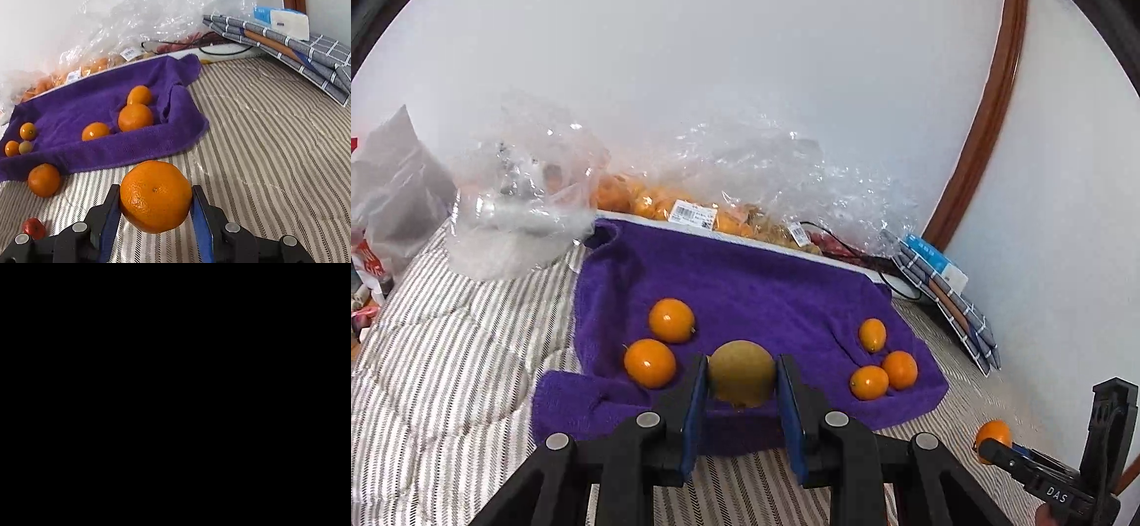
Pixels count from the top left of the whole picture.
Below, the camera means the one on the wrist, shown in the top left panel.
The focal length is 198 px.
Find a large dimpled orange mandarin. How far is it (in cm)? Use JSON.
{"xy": [156, 197], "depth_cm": 10.0}
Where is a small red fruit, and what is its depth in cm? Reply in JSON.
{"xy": [33, 228], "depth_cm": 15.7}
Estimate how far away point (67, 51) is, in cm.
47.9
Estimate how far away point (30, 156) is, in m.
0.21
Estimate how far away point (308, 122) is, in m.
0.18
